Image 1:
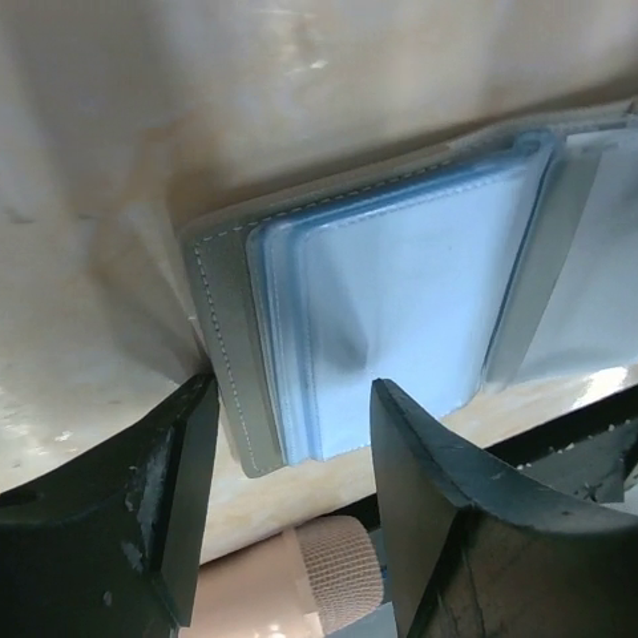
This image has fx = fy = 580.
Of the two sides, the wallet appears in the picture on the right.
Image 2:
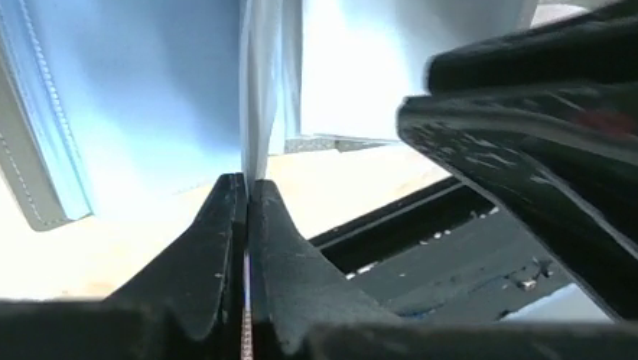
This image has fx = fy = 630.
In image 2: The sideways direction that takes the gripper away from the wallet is right.
